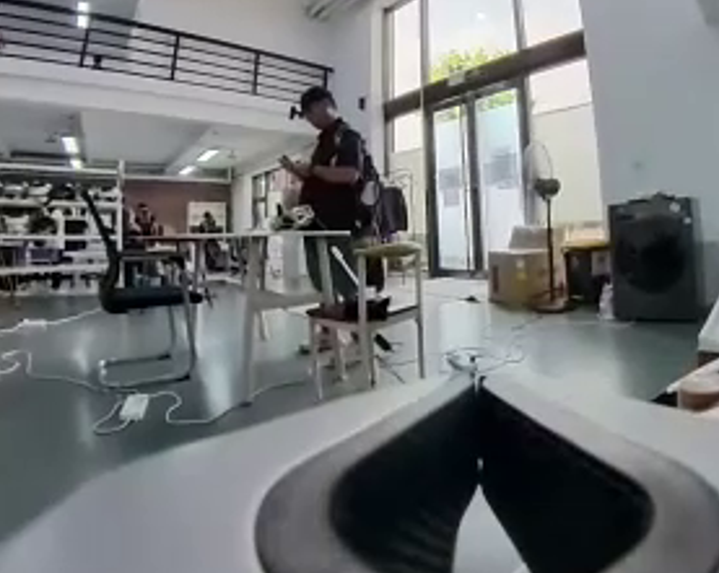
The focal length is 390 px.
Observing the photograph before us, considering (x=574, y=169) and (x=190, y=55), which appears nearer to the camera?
(x=574, y=169)

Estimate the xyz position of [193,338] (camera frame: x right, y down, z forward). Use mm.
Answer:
(-897, 297, 2201)

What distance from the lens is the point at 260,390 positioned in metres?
2.004

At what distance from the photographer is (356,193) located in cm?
215.0

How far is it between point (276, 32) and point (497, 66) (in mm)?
3929

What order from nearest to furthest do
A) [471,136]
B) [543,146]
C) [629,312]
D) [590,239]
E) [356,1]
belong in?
1. [629,312]
2. [590,239]
3. [543,146]
4. [471,136]
5. [356,1]

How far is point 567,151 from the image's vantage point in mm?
3666

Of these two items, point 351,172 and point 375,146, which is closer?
point 351,172

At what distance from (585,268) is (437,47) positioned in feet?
13.278

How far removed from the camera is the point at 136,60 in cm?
472.8

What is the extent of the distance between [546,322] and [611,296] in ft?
1.776

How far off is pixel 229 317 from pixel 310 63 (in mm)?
4795

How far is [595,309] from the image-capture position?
115.22 inches

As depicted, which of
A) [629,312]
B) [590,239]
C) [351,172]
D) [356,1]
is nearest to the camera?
[351,172]

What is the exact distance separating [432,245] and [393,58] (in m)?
3.244

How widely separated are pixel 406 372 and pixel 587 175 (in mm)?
3025

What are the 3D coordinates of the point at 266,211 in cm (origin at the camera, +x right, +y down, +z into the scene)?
(-195.7, -149.3, 817.8)

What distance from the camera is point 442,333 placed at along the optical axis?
2.842m

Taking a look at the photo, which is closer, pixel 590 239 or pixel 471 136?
pixel 590 239

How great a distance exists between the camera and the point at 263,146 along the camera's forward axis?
7.040 meters

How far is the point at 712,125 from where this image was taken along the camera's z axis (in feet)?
6.944

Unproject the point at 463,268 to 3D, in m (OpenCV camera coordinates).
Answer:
(1.409, -0.223, 5.281)

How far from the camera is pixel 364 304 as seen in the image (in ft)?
4.886
